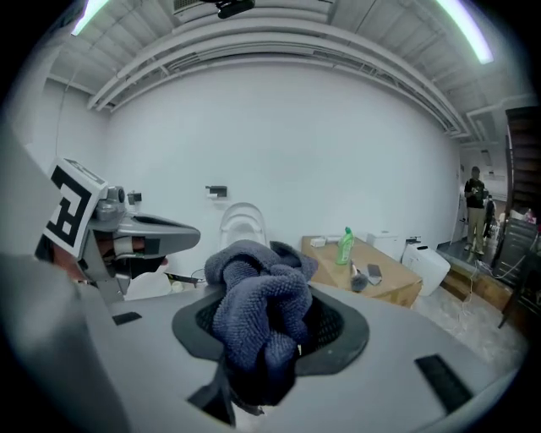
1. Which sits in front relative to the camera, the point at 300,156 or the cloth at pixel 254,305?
The cloth at pixel 254,305.
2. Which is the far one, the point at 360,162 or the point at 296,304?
The point at 360,162.
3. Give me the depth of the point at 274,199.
Roughly 1106 mm.
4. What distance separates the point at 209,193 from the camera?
Roughly 1046 mm.
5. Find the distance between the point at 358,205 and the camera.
Roughly 1107 mm.
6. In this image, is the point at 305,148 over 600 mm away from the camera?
Yes.
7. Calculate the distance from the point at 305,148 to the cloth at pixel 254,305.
Roughly 1197 mm.
